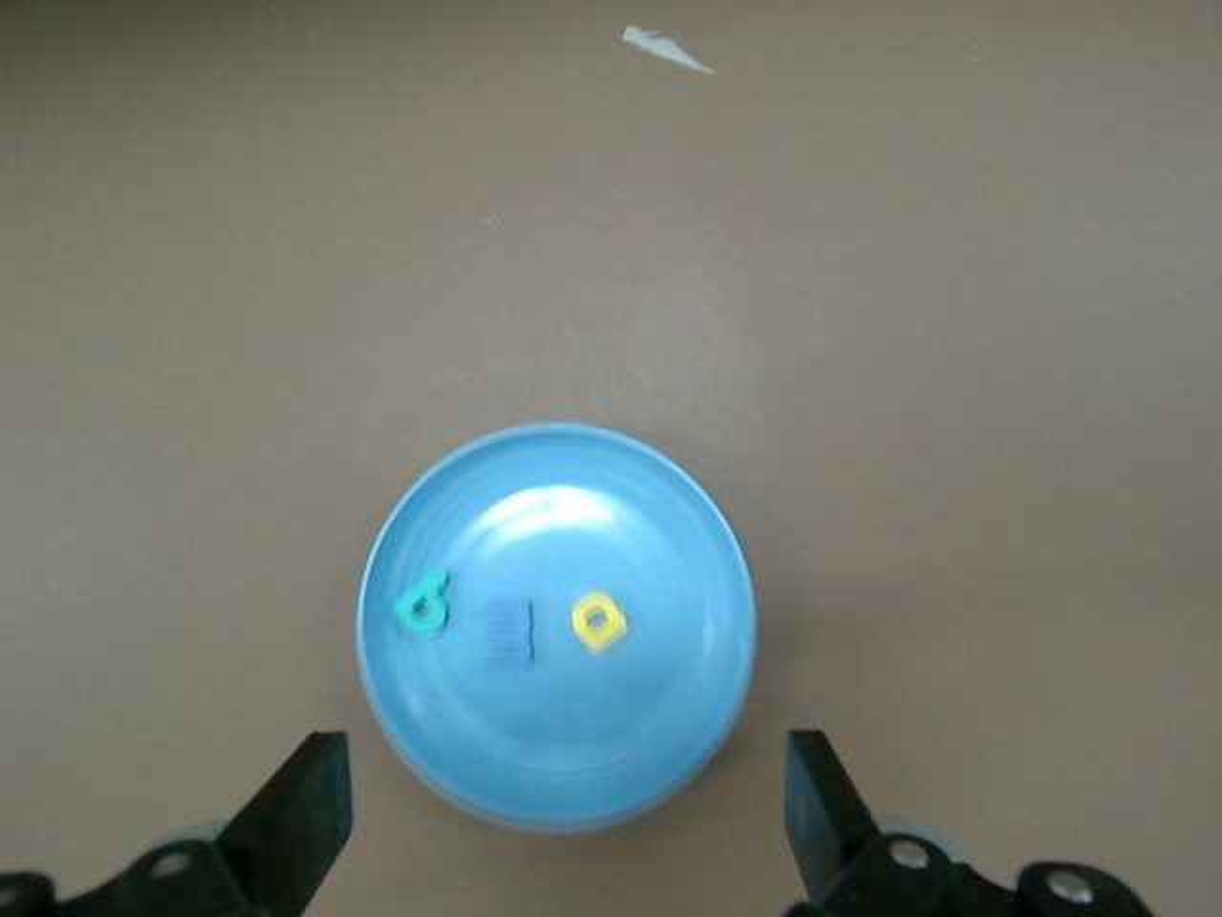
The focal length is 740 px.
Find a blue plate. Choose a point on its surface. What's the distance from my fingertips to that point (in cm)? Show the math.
Where the fingertips would meet: pixel (570, 746), depth ≈ 16.4 cm
Blue plate: pixel (558, 612), depth ≈ 38.5 cm
Forward = object depth - fingertip depth = 38.5 - 16.4 = 22.1 cm
Right of the fingertips ≈ -2.0 cm
Down from the fingertips ≈ 1.3 cm
Straight-line distance = sqrt(forward^2 + right^2 + down^2) = sqrt(22.1^2 + (-2.0)^2 + 1.3^2) = 22.2 cm
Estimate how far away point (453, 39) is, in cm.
41.1
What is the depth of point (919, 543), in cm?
39.2
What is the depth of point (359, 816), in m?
0.39
